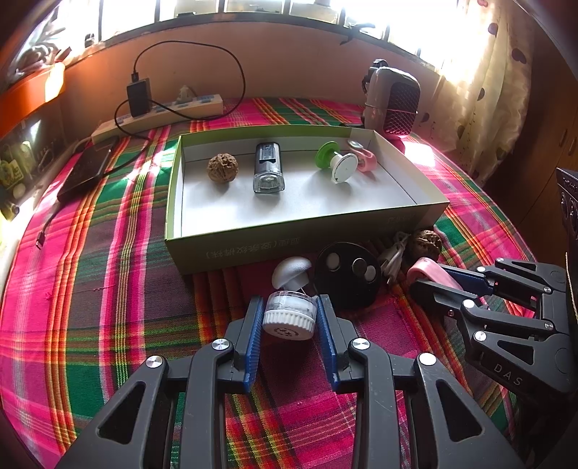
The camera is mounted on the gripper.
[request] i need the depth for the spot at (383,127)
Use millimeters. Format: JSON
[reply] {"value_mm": 303}
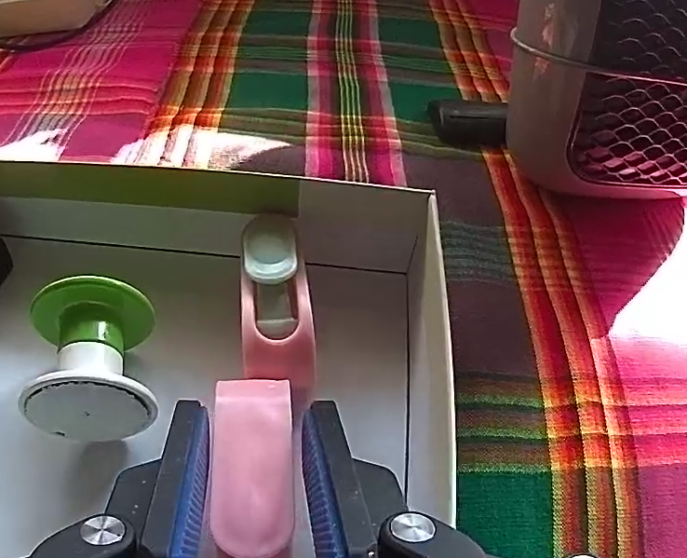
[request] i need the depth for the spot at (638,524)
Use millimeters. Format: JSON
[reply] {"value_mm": 137}
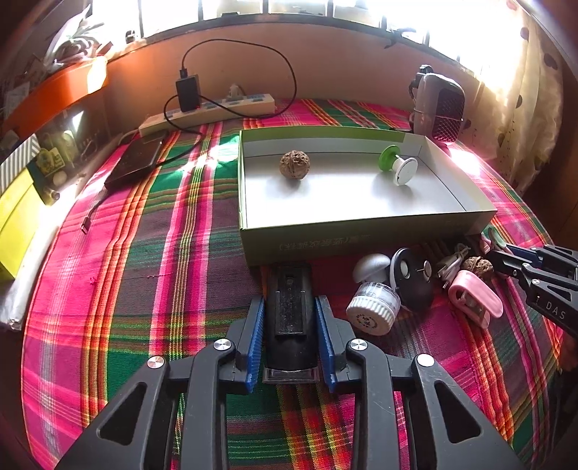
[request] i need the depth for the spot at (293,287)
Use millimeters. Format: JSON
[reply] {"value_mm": 113}
